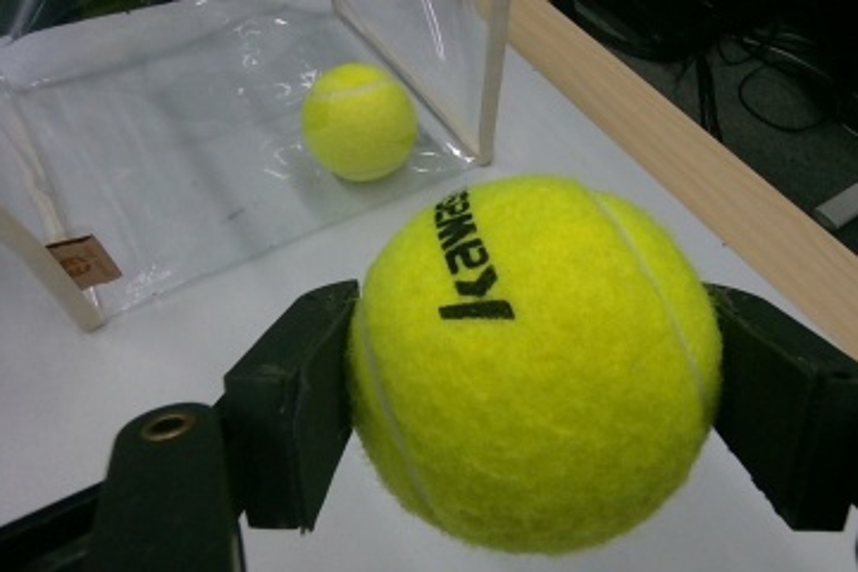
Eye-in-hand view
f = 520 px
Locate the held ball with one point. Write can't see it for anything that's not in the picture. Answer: (363, 122)
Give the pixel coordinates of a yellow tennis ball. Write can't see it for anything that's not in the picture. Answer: (532, 358)
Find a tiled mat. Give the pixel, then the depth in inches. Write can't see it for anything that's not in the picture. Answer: can't see it
